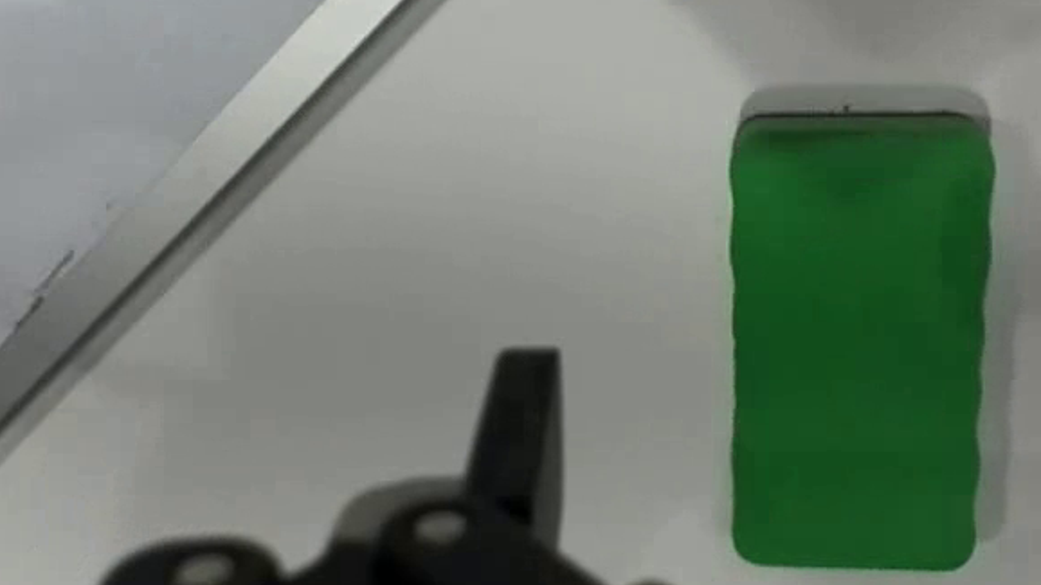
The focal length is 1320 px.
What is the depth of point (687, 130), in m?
0.288
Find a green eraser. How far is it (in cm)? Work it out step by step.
Pixel: (863, 342)
Edge pixels: (863, 89), (863, 569)
Apparent size = 569 - 89 = 480 px
Real size ~ 11.0 cm
Depth = focal length * real size / apparent size = 1320 * 11.0 / 480 = 30.2 cm
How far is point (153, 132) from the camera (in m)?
0.297
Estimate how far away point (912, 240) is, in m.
0.278
